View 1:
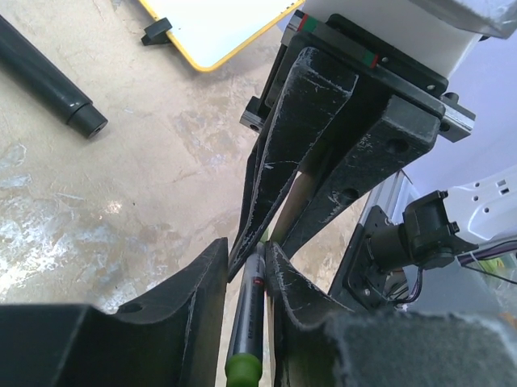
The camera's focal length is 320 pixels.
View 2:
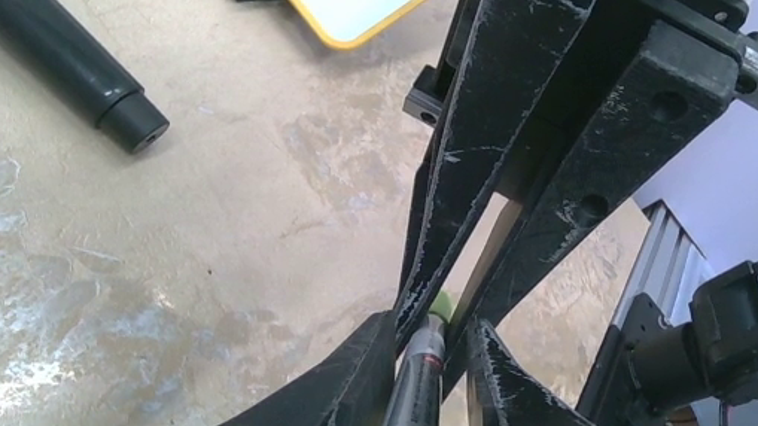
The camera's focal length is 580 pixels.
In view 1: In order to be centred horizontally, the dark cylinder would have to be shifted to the right.
